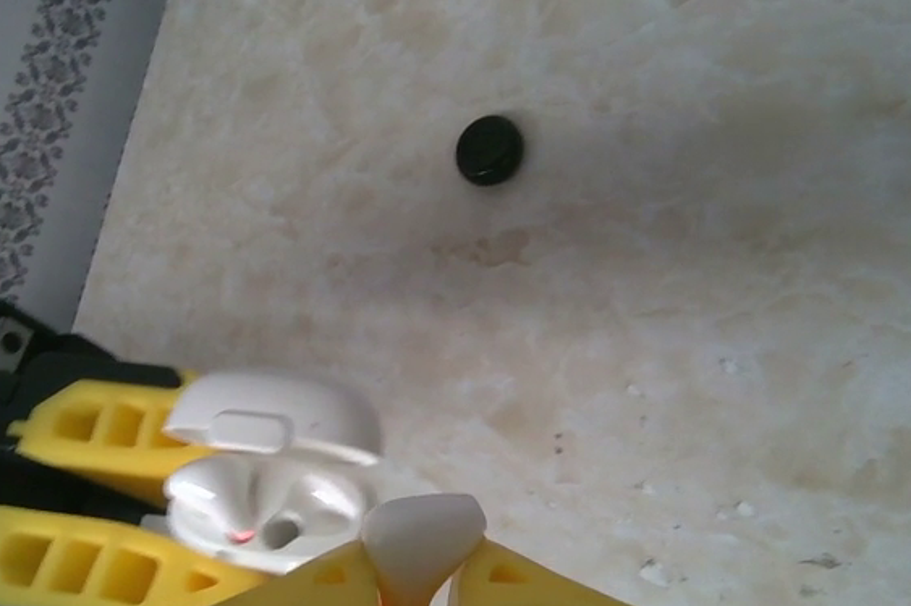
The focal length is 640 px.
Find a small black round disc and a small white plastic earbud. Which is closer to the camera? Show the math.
Small black round disc: at (489, 151), depth ≈ 42.6 cm
Small white plastic earbud: at (419, 547), depth ≈ 7.8 cm
Depths: 7.8 < 42.6
Closer: small white plastic earbud
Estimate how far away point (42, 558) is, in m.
0.137
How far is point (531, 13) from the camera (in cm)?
45.6
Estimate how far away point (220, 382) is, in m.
0.127
